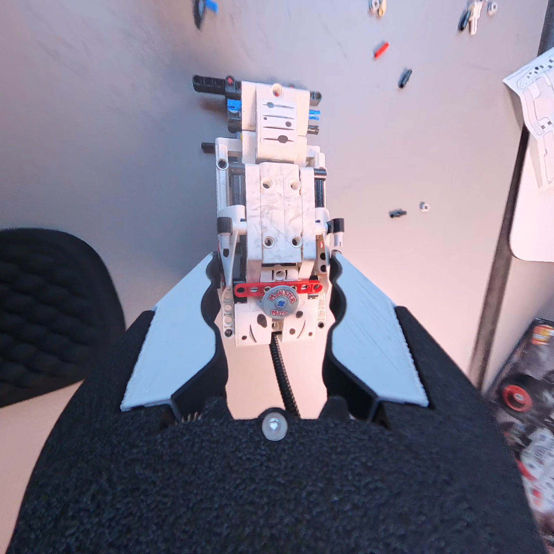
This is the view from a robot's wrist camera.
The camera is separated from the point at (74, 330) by 17.5cm.
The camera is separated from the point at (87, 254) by 18.0cm.
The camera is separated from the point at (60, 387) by 18.0cm.
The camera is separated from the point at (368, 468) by 4.5cm.
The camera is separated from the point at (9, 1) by 15.7cm.
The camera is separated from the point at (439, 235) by 25.7cm.
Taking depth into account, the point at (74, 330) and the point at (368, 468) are 21.5cm apart.
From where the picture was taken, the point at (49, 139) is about 17.2cm away.
